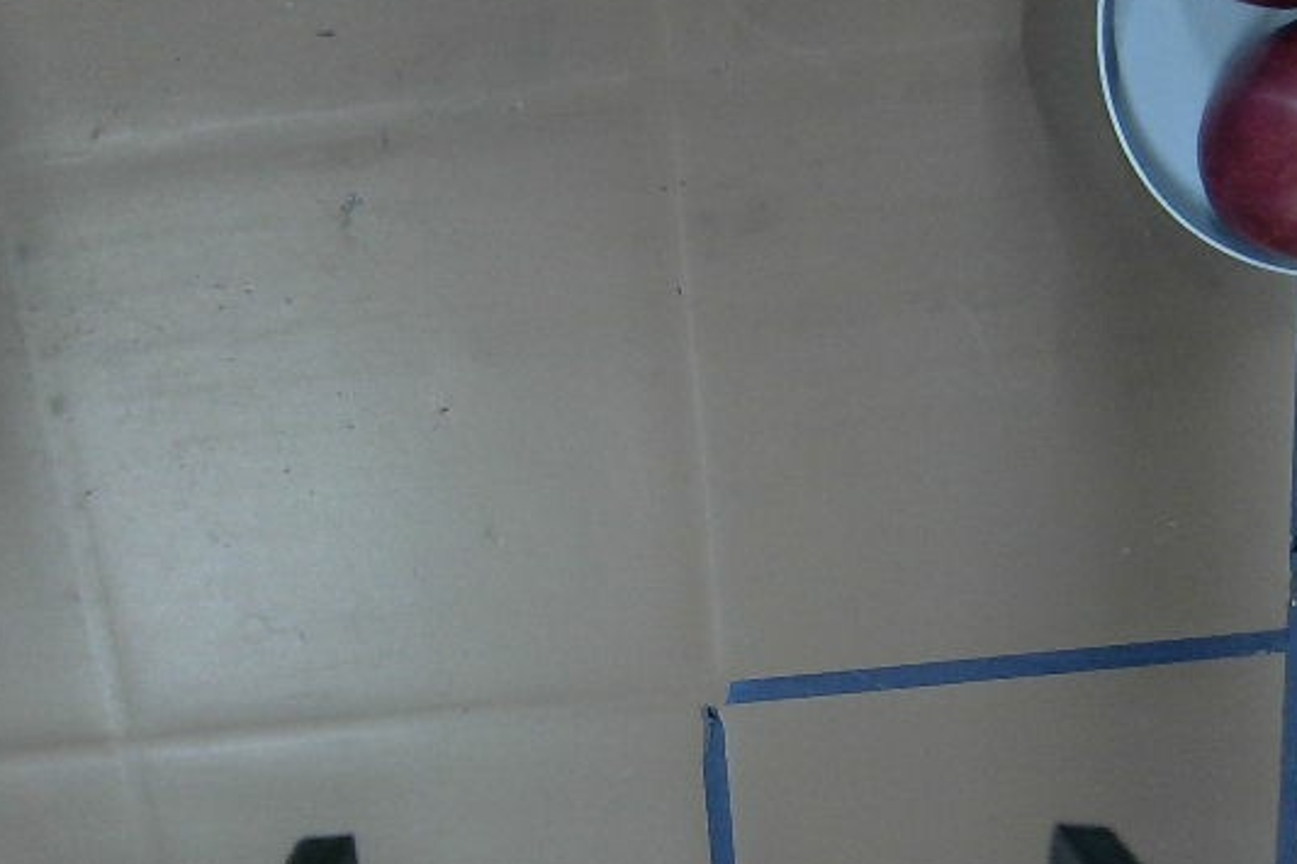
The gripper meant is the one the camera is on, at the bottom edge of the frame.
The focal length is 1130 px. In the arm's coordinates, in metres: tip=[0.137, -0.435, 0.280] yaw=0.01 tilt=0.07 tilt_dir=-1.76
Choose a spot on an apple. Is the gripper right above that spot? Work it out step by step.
Apple: pixel (1293, 135)
Spot straight below the gripper: (659, 480)
Offset right in the picture ≈ 0.193 m
Offset up in the picture ≈ 0.119 m
Picture right, in the arm's axes = (cos(yaw), sin(yaw)) = (cos(0.01), sin(0.01)) = (1.000, 0.010)
Picture up, in the arm's axes = (-sin(yaw), cos(yaw)) = (-0.010, 1.000)
Move = offset right * picture right + offset up * picture up = 0.193 * (1.000, 0.010) + 0.119 * (-0.010, 1.000) = (0.192, 0.121) m
Target = tip + move = (0.137, -0.435) + (0.192, 0.121) = (0.329, -0.314) m
Distance to move = sqrt(0.192^2 + 0.121^2) = 0.227 m
Lined up (within 0.02 m)? 0.227 >= 0.02, so no
